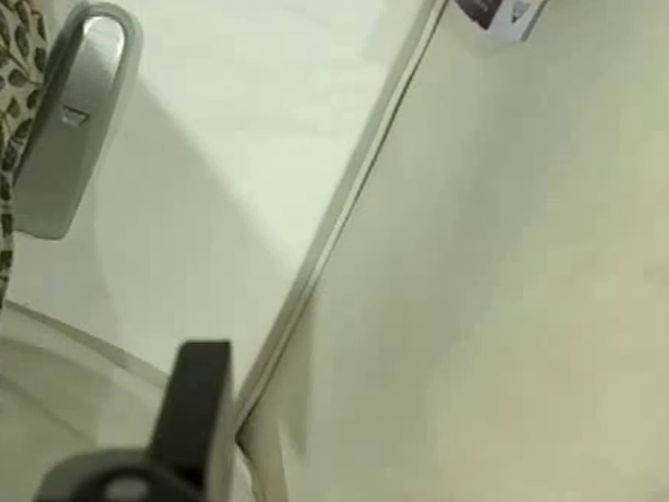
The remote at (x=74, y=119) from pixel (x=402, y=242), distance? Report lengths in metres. 0.221 metres
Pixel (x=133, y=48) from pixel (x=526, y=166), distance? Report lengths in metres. 0.261 metres
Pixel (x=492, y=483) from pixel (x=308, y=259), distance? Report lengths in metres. 0.226 metres
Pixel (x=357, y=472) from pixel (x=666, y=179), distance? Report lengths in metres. 0.283 metres
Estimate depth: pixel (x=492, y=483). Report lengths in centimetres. 64.1 centimetres
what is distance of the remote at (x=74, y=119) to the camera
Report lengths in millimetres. 693 millimetres
